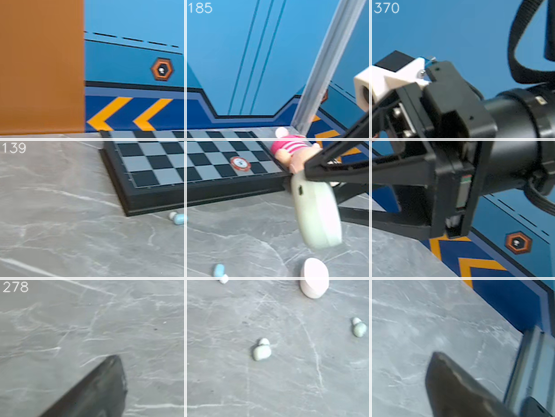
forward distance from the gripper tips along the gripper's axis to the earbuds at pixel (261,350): 0.181 m.
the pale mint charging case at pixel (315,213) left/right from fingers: Right by 0.027 m.
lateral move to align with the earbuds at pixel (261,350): Left by 0.014 m.
